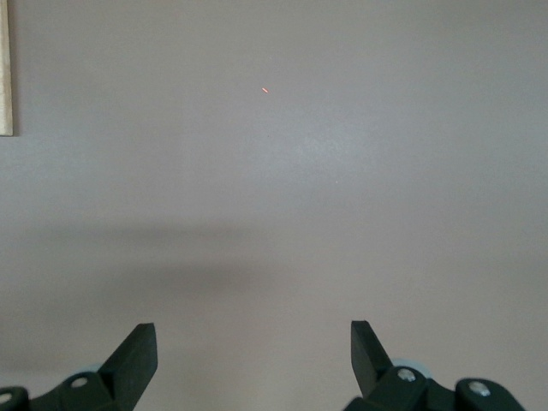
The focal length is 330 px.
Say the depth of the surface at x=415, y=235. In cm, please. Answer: I'd estimate 58.5 centimetres.
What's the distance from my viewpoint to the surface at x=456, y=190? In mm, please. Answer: It's about 581 millimetres away.
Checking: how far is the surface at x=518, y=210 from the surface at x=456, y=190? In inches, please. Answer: Just about 4.8 inches.
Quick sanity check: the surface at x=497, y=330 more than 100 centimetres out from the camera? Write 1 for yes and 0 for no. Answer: 0
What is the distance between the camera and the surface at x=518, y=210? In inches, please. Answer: Roughly 23.1 inches.
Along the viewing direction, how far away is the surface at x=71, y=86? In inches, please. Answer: That's 21.3 inches.
